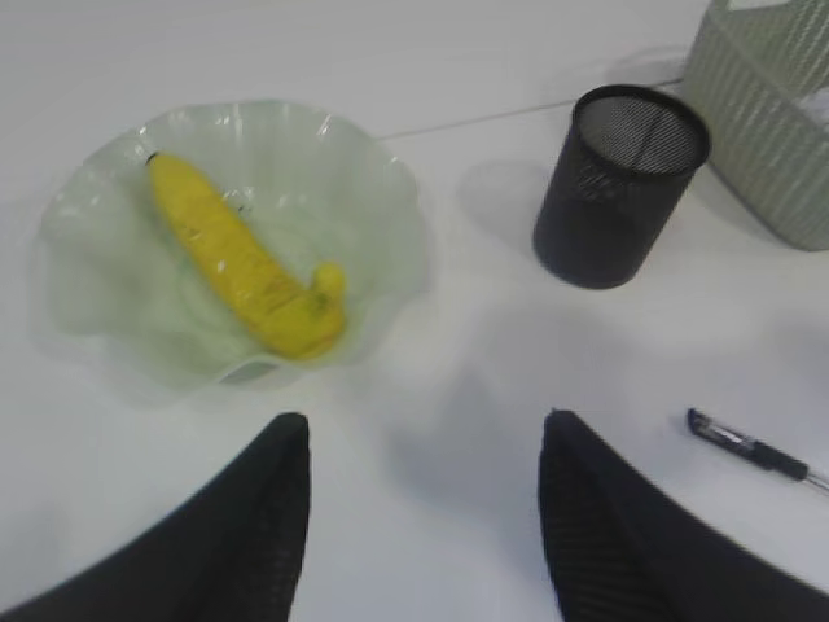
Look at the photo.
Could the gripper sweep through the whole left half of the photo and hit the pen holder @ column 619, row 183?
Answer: no
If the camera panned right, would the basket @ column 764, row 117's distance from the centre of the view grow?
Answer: no
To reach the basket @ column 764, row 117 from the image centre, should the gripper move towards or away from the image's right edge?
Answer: towards
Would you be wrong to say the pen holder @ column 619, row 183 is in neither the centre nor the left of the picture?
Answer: no
